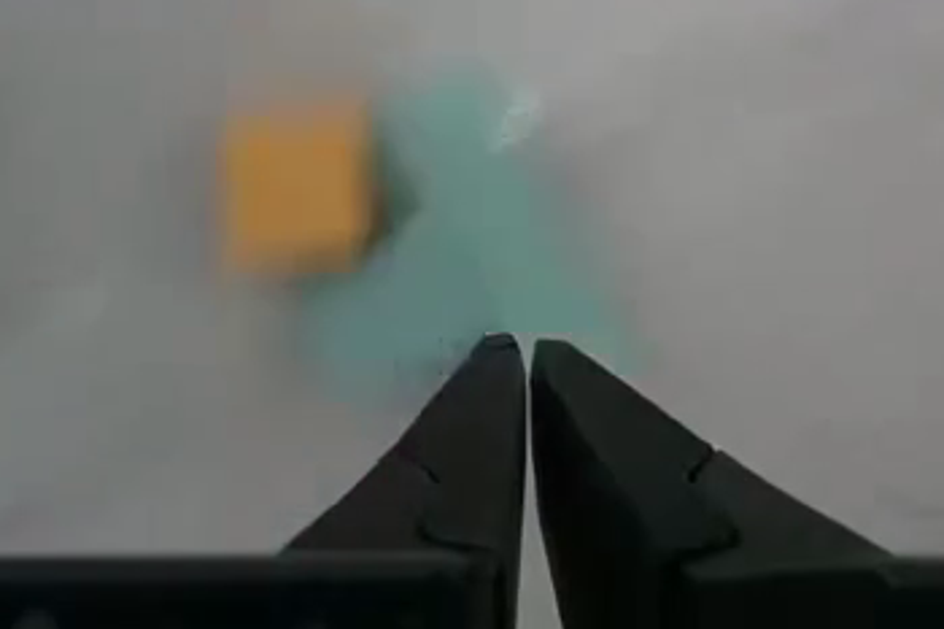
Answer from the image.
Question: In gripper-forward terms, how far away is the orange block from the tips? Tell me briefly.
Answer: The orange block: 92 millimetres.

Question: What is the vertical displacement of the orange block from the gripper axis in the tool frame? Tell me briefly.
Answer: About 4 millimetres up.

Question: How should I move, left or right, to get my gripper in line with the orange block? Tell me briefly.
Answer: Hmm, left.

